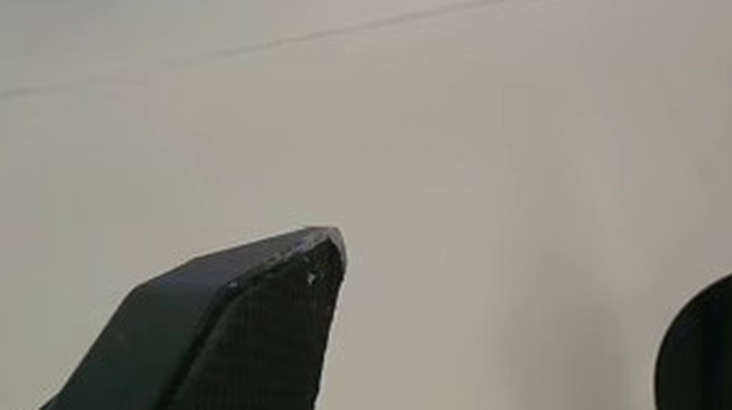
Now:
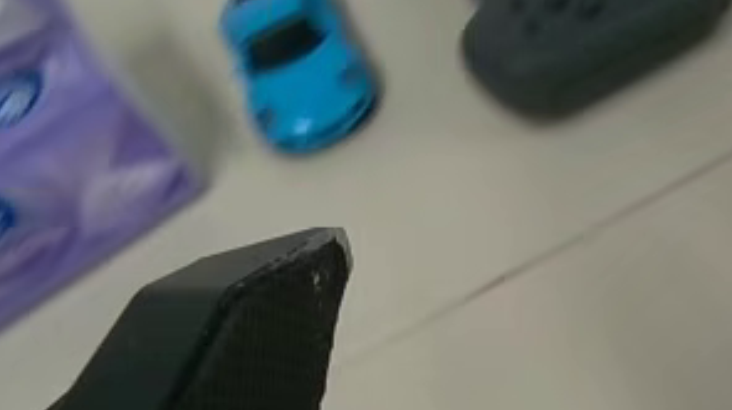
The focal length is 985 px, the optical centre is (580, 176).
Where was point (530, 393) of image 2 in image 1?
[589, 64]
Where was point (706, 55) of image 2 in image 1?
out of view
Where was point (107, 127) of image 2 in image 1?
out of view
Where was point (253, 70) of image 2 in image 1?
out of view
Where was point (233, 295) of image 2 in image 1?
on the gripper
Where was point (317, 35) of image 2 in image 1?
out of view
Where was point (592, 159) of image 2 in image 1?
out of view
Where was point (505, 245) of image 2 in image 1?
out of view
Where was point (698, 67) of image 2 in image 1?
out of view
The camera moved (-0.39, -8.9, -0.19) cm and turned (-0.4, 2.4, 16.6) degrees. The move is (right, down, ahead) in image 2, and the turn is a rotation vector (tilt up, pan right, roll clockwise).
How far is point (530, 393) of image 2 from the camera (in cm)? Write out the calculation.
Same point in image 1: (589, 64)
Lens distortion: small
With the camera's turn undone = (589, 64) rotated by (0.4, -2.4, -16.6) degrees = (515, 65)
Disparity in y = 65 − 393 = -328 px
Pixels from centre = 65 − 176 = -111 px
Depth = (focal length × move down − pixels from centre × move ahead) ÷ disparity = (985 × (-8.9) − (-111) × (-0.19)) ÷ (-328) = (-8766.5 − 21.09) ÷ (-328) = -8787.59 ÷ (-328) = 26.8 cm
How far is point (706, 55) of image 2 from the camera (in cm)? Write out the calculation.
Same point in image 1: out of view, so can't triangulate
Depth ≈ 33.4 cm
